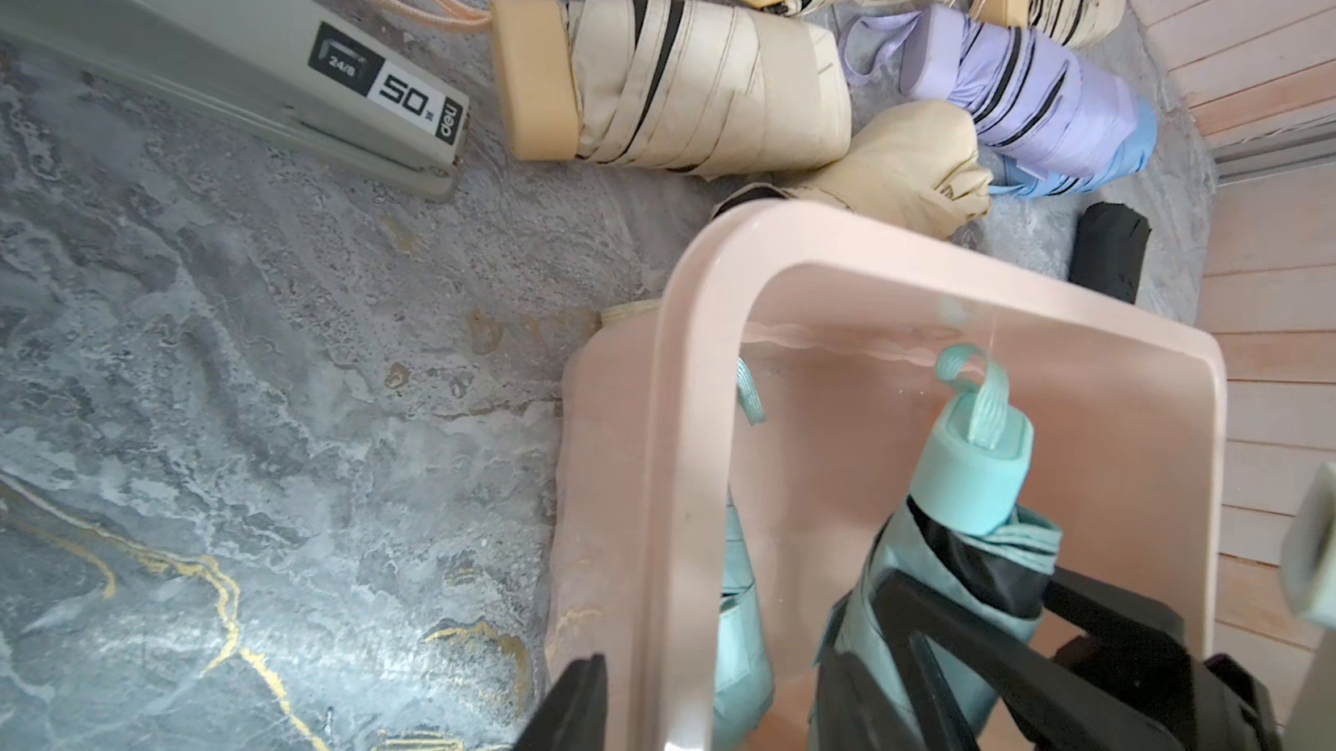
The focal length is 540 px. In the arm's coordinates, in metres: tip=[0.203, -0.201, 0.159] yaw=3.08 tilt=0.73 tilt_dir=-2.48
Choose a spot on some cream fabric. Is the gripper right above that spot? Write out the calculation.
Cream fabric: pixel (745, 106)
Where the gripper would land: (686, 653)
Gap right in the image ≈ 0.087 m
Gap up in the image ≈ 0.151 m
Image right, in the arm's axes = (cos(yaw), sin(yaw)) = (cos(3.08), sin(3.08)) = (-0.998, 0.062)
Image up, in the arm's axes = (-sin(yaw), cos(yaw)) = (-0.062, -0.998)
Move = gap right × image right + gap up × image up = 0.087 × (-0.998, 0.062) + 0.151 × (-0.062, -0.998) = (-0.096, -0.145) m
New position = tip + move = (0.203, -0.201) + (-0.096, -0.145) = (0.107, -0.346) m
Length of the move = √((-0.096)² + (-0.145)²) = 0.174 m
Lined up (within 0.02 m)? 0.174 ≥ 0.02, so no
